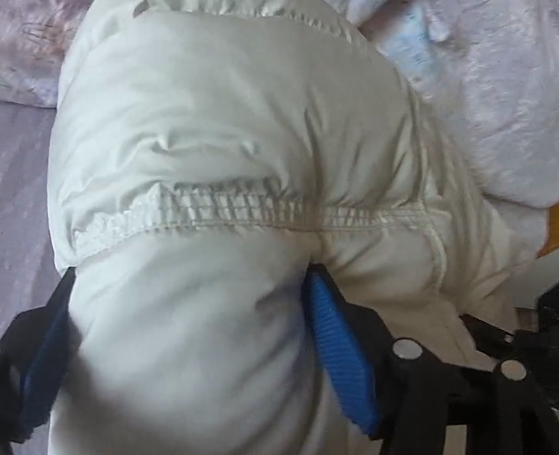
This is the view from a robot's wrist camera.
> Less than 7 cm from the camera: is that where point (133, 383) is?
No.
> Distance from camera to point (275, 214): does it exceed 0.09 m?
Yes.
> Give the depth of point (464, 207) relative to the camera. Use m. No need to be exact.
0.22
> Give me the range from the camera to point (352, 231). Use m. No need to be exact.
0.16
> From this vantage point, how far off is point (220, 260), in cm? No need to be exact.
12
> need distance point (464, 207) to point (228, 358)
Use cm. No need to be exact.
18
